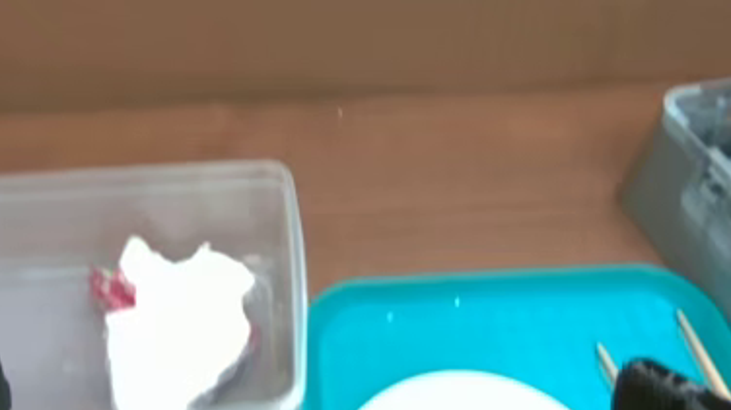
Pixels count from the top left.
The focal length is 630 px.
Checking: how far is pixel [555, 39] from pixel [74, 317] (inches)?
roughly 20.0 inches
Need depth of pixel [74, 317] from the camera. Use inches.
roughly 18.3 inches
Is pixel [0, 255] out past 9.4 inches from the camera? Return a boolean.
true
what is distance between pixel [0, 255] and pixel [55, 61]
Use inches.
roughly 9.2 inches
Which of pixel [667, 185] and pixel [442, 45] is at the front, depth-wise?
pixel [667, 185]
